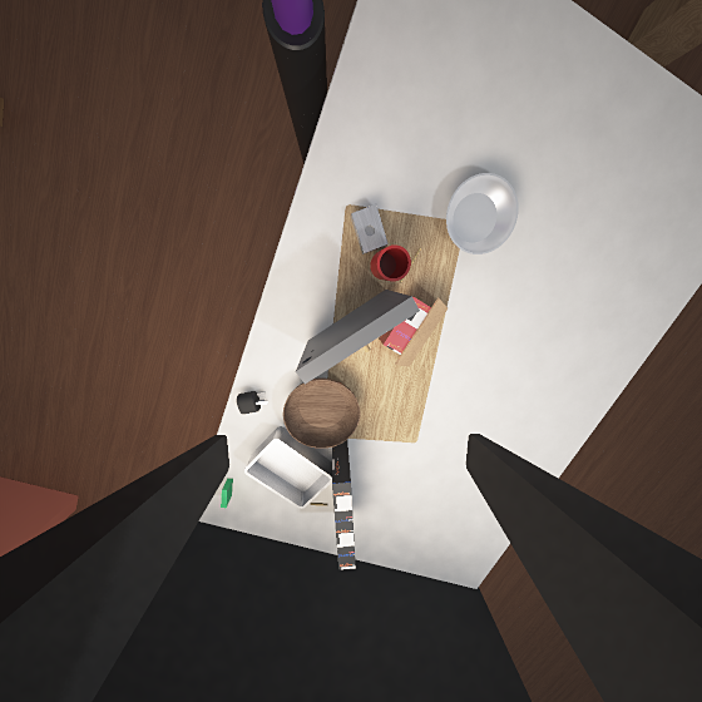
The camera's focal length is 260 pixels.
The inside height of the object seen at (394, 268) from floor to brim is 86 millimeters.
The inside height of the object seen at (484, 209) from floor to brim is 25 millimeters.
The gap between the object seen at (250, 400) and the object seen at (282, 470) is 61 millimeters.
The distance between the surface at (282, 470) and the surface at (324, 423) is 160 millimeters.
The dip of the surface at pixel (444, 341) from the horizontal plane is 1 degree.
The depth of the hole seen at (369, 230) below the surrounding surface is 10 millimeters.
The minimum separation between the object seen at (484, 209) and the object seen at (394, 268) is 93 millimeters.
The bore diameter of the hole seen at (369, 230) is 18 millimeters.
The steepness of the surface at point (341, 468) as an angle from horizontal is 90 degrees.
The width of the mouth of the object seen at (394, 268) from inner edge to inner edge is 47 millimeters.
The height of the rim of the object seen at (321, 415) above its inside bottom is 35 millimeters.
